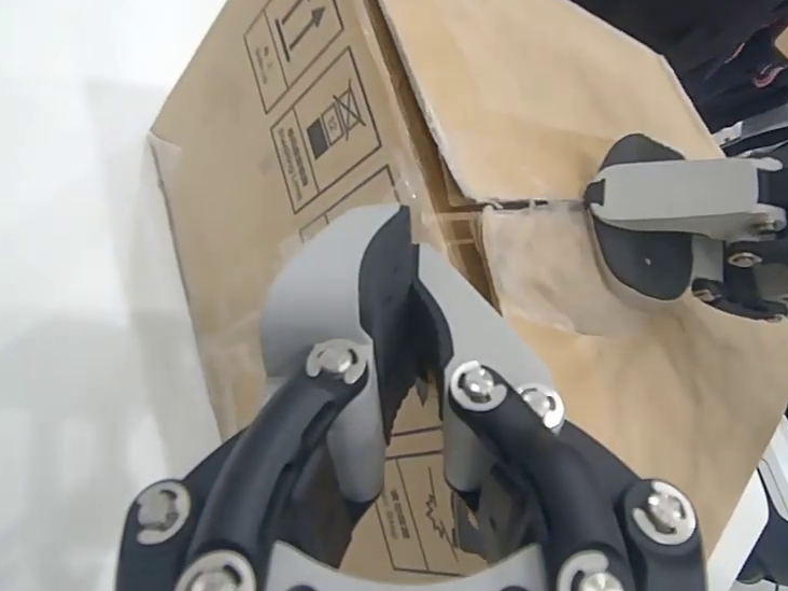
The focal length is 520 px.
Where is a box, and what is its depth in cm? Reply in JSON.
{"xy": [376, 61], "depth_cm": 14.9}
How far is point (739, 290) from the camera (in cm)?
17.2
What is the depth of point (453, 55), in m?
0.165
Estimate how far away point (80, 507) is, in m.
0.188
